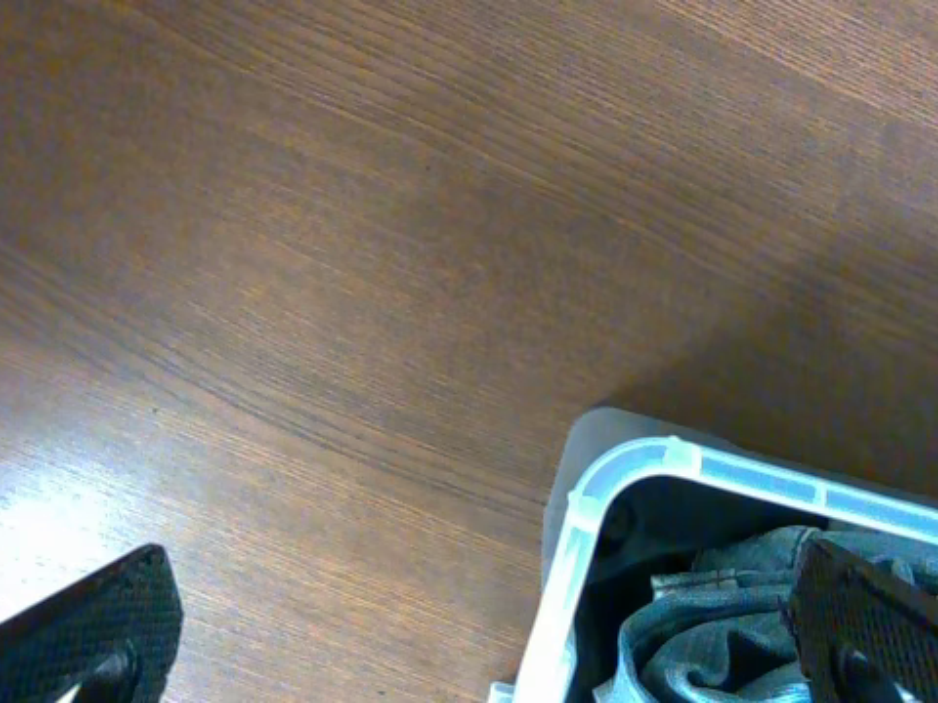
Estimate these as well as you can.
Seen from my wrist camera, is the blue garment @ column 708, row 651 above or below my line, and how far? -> Down 10.1 cm
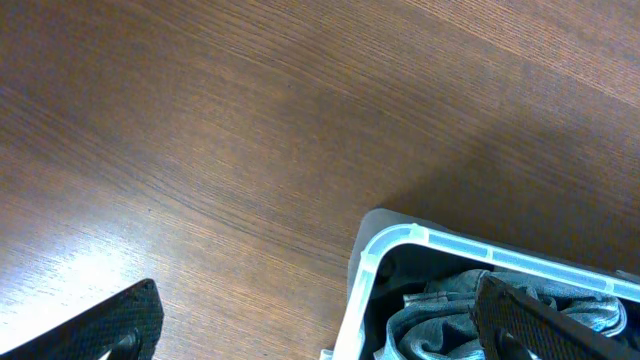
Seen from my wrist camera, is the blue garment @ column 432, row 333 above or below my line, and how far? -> Down 10.1 cm
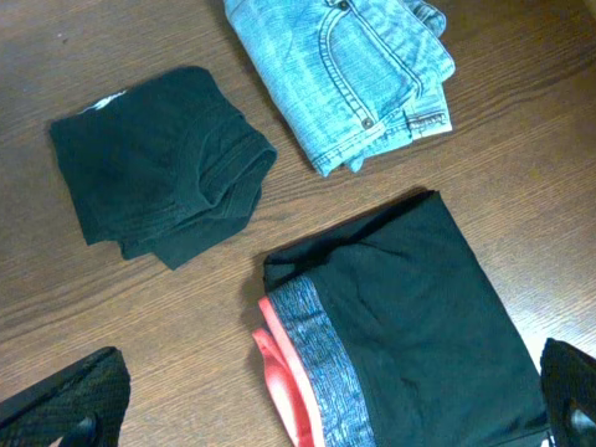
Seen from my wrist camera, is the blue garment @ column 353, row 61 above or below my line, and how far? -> Up 5.3 cm
